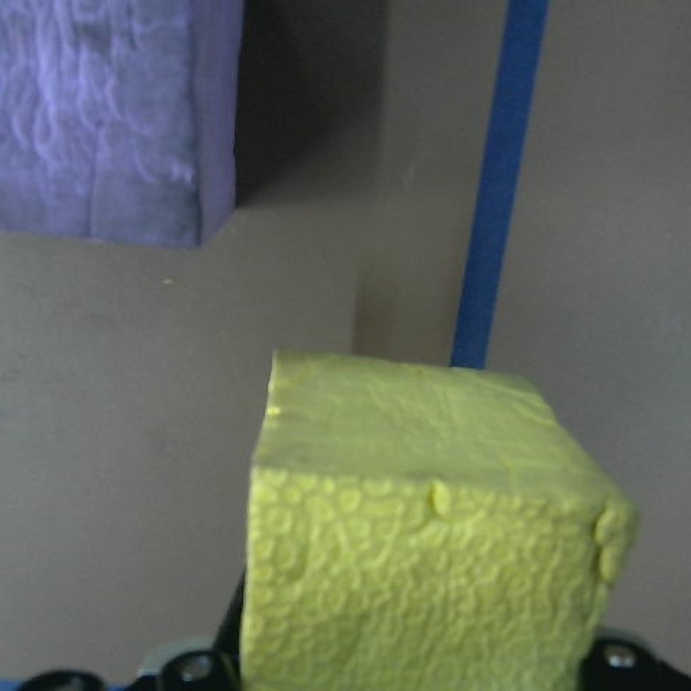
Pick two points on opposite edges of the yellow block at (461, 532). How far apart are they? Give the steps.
Physical size ≈ 5.6 cm
Opposite edges: (250, 520), (629, 543)
Size in the image = sqrt((629 - 250)^2 + (543 - 520)^2) = 380 px
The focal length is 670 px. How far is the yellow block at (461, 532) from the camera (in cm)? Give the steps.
Depth = focal length * physical size / size in the image = 670 * 5.6 / 380 = 9.9 cm
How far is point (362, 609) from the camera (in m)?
0.101
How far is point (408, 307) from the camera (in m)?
0.181
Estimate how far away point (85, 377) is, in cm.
18.4
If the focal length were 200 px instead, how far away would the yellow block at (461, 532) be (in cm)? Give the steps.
Depth = focal length * physical size / size in the image = 200 * 5.6 / 380 = 2.9 cm
